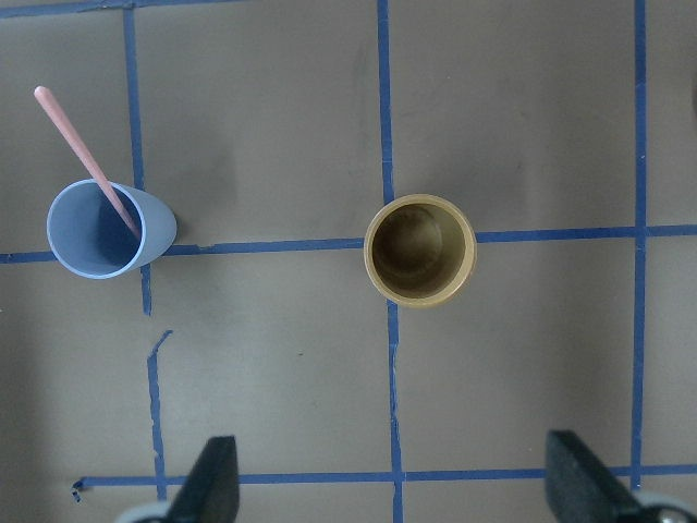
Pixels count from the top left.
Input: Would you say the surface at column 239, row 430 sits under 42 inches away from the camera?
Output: yes
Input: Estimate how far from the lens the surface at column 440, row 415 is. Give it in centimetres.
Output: Depth: 50 centimetres.
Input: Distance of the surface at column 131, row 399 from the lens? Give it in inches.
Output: Depth: 20 inches.
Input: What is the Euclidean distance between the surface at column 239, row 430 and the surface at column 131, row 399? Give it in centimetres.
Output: They're about 12 centimetres apart.
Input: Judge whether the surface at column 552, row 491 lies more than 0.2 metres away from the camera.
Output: no
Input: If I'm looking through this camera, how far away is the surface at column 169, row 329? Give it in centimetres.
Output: It's about 51 centimetres away.
